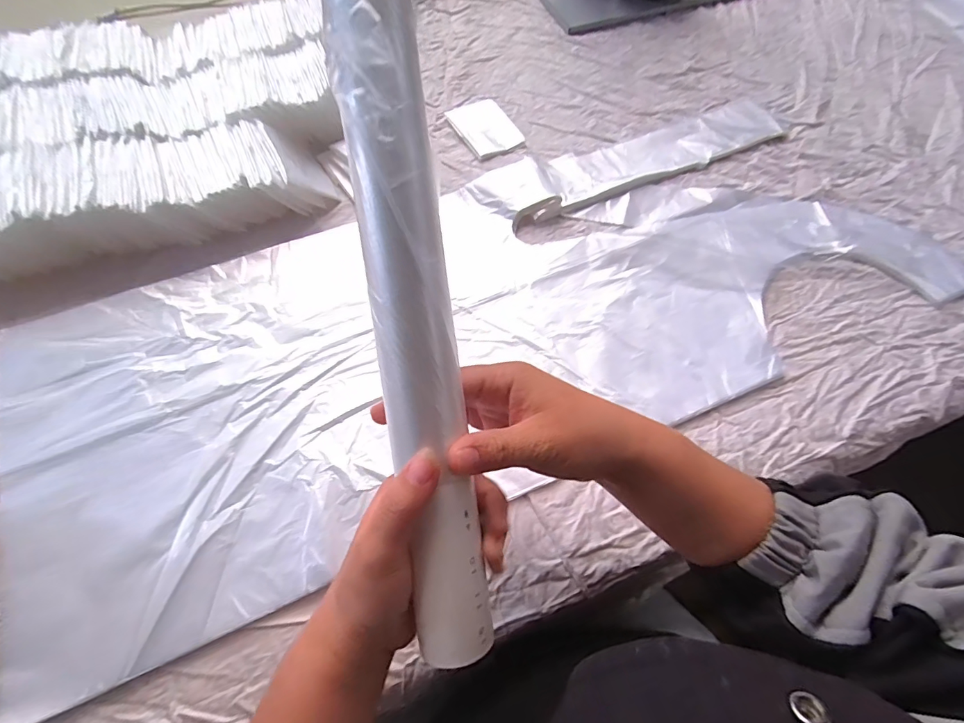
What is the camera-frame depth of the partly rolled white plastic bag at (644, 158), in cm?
51.4
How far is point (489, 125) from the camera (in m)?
0.535
